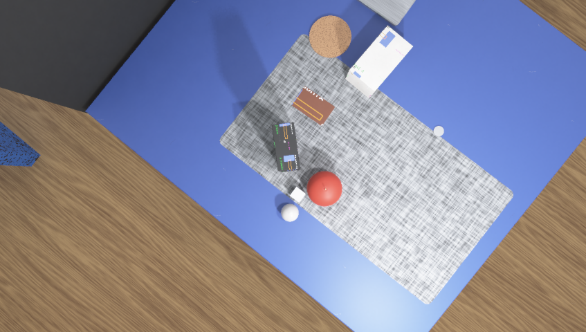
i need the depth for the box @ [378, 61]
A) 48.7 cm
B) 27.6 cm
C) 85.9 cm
C)

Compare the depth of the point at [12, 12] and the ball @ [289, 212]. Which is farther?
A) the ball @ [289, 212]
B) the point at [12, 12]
A)

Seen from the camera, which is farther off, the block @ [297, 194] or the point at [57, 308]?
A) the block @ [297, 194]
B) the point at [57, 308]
B)

